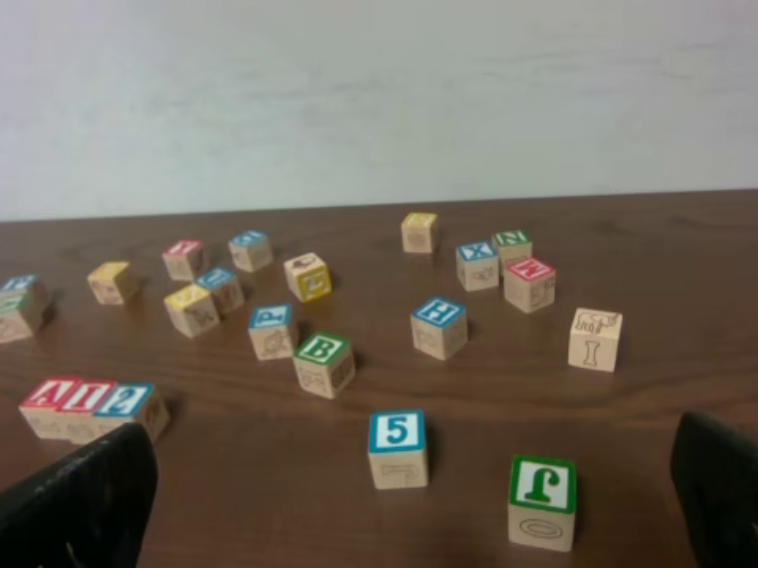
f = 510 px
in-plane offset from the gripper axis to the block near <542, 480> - right by 2.6 inches and down by 4.5 inches
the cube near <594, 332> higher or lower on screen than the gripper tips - higher
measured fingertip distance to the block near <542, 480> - 6.8 inches
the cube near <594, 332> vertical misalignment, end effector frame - down by 3.8 inches
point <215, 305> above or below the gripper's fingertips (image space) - above
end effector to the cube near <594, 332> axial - 8.5 inches
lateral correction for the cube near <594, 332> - right
